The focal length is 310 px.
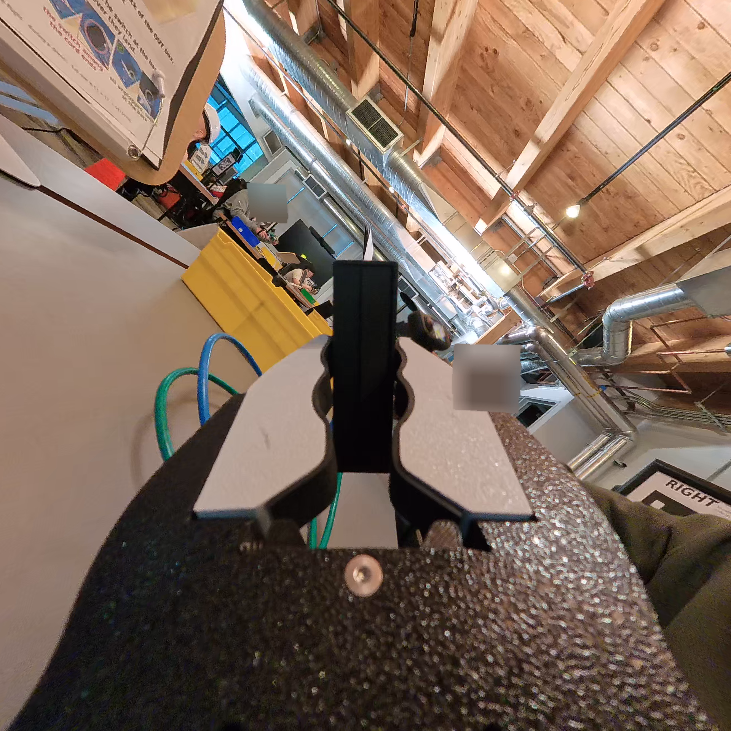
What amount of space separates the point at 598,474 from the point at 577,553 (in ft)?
14.486

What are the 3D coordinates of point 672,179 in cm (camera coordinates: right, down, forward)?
(230.8, -139.9, 230.2)

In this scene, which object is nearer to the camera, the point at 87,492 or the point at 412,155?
the point at 87,492

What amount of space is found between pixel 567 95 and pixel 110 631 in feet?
10.313

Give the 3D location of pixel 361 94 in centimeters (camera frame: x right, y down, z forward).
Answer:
(-6.0, -369.7, 418.0)

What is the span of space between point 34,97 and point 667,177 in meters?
3.500

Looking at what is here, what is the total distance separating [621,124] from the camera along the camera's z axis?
2.319 metres

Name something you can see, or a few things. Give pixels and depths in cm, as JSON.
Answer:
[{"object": "bench", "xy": [79, 316], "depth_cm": 23.3}, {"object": "black switch", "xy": [363, 356], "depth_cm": 11.8}]

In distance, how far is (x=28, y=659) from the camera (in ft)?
0.318

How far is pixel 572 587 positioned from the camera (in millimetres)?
51

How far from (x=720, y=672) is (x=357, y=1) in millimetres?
4941

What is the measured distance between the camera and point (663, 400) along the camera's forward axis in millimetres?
3650

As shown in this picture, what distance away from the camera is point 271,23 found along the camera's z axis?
3.810m

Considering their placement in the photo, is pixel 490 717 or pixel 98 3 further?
pixel 98 3

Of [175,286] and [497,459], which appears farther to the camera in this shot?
[175,286]

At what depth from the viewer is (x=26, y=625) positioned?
0.333 ft

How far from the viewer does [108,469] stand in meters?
0.164

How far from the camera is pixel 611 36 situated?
5.638 ft
